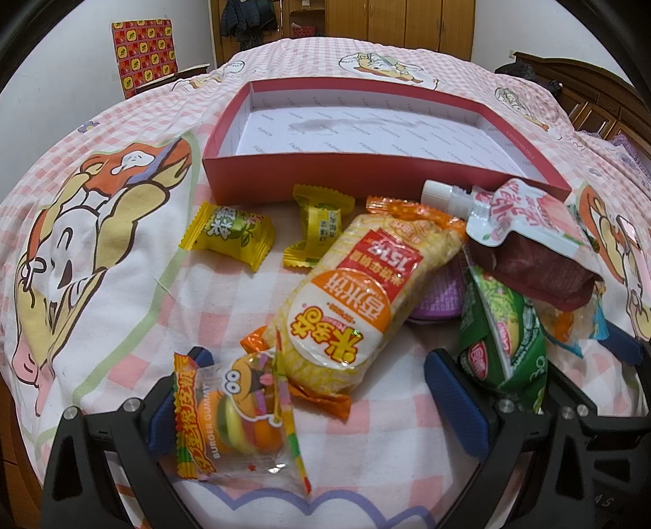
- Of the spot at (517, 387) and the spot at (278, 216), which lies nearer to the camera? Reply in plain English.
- The spot at (517, 387).
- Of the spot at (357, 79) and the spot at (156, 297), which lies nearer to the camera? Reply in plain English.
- The spot at (156, 297).
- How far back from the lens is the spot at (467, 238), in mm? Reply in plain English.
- Looks like 102 mm.
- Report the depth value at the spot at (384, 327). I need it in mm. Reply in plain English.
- Close to 83 mm.
